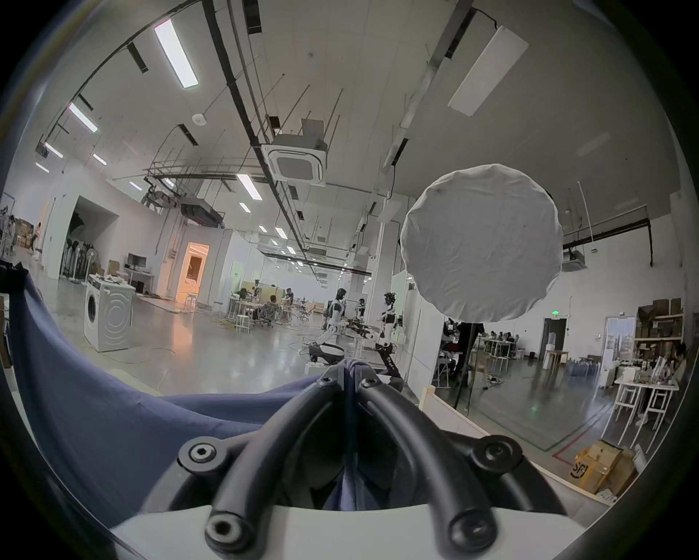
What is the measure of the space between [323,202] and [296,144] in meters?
5.174

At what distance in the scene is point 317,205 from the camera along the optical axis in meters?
8.056

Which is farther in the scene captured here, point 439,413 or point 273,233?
point 273,233

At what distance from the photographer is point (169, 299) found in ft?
18.319

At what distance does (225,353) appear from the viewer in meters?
3.178

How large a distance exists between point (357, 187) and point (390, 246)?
230.0cm

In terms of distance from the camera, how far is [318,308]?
7.192 metres

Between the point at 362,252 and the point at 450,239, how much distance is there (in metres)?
7.049

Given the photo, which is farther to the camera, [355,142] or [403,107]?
[355,142]

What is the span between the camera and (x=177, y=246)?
5.963m

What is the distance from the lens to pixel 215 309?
19.645 ft

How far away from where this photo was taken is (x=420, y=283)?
1.074m

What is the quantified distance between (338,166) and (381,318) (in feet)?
16.131

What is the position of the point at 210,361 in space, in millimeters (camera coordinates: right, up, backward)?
(-2169, -1262, -2582)

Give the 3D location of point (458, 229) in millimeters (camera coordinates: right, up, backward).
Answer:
(489, 230, -834)

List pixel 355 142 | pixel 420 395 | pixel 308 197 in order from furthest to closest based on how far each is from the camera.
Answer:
pixel 308 197, pixel 355 142, pixel 420 395

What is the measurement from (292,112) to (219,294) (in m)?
5.926

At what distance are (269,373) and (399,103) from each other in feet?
18.181

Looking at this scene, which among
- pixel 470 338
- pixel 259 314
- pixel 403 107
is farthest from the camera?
pixel 259 314

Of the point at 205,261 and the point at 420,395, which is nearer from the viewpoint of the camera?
the point at 420,395

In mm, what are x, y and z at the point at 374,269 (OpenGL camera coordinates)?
(771, 318, -6408)

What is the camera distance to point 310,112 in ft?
12.114

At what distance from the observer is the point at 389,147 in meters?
4.490
